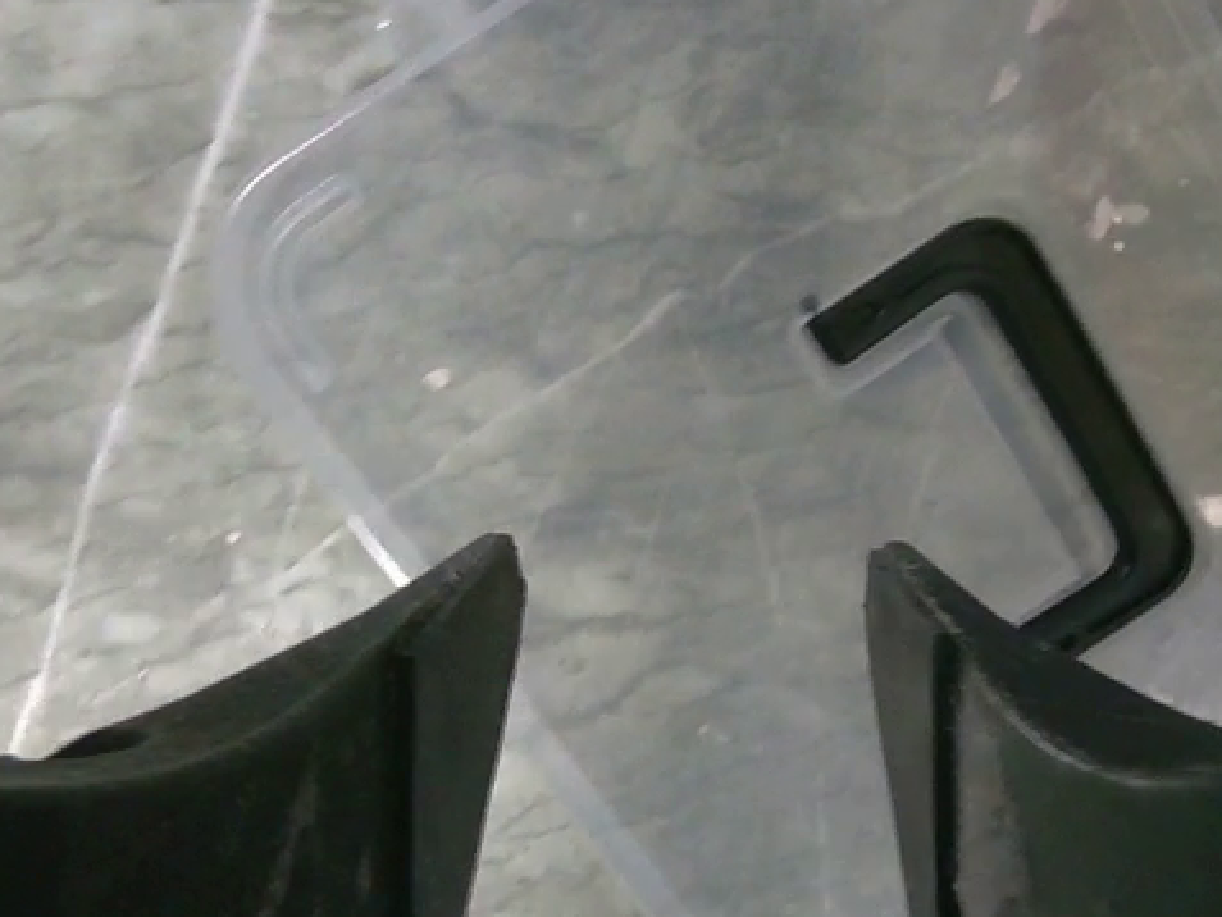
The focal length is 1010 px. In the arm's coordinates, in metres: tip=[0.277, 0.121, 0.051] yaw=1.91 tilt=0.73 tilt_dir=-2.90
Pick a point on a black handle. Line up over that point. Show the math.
Black handle: pixel (987, 262)
Where the gripper would land: (694, 489)
Error right in the picture ≈ 0.049 m
Error up in the picture ≈ 0.042 m
Picture right, in the arm's axes = (cos(yaw), sin(yaw)) = (cos(1.91), sin(1.91)) = (-0.333, 0.943)
Picture up, in the arm's axes = (-sin(yaw), cos(yaw)) = (-0.943, -0.333)
Move = error right × picture right + error up × picture up = 0.049 × (-0.333, 0.943) + 0.042 × (-0.943, -0.333) = (-0.056, 0.032) m
Goal = tip + move = (0.277, 0.121) + (-0.056, 0.032) = (0.221, 0.153) m
Length of the move = √((-0.056)² + 0.032²) = 0.064 m
Lined up before moving (within 0.02 m)? 0.064 ≥ 0.02, so no
